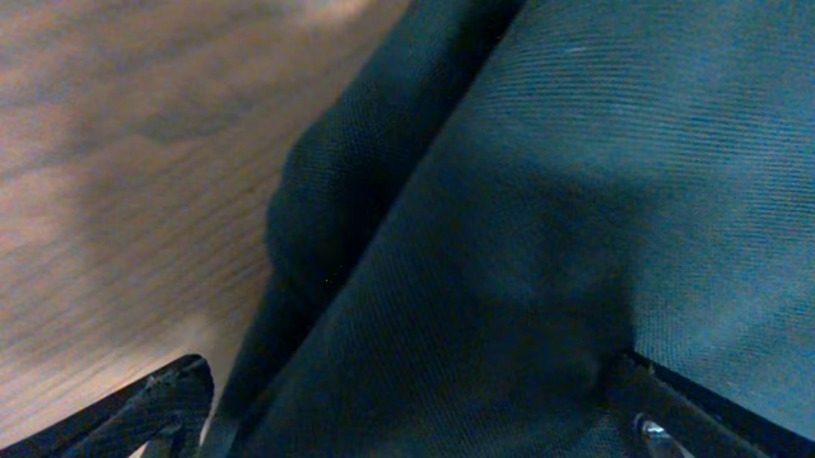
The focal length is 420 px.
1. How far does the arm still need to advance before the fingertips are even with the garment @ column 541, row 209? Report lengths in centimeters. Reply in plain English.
The along-axis distance from the fingertips to the garment @ column 541, row 209 works out to 1.0 centimeters.
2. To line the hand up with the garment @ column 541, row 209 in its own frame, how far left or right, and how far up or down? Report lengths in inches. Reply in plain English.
The alignment correction needed for the garment @ column 541, row 209 in gripper coordinates is 1.1 inches right and 1.5 inches up.
